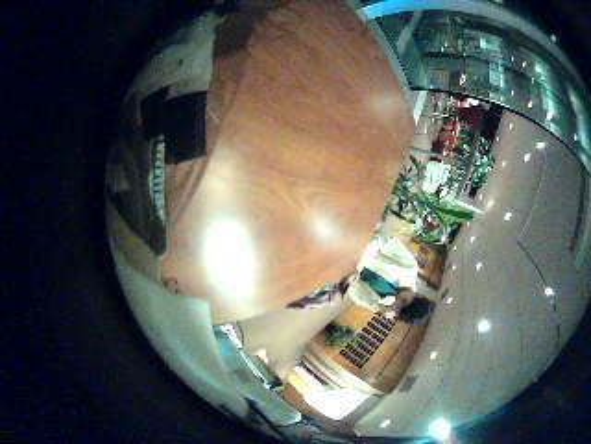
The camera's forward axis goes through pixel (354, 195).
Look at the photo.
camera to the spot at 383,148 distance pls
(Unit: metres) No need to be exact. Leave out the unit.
0.33
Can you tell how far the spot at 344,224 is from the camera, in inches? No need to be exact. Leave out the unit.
13
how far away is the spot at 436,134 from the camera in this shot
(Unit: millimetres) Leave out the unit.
3677
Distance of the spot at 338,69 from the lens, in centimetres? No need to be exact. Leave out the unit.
16
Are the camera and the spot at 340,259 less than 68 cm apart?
yes
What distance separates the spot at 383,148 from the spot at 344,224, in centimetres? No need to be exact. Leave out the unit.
21
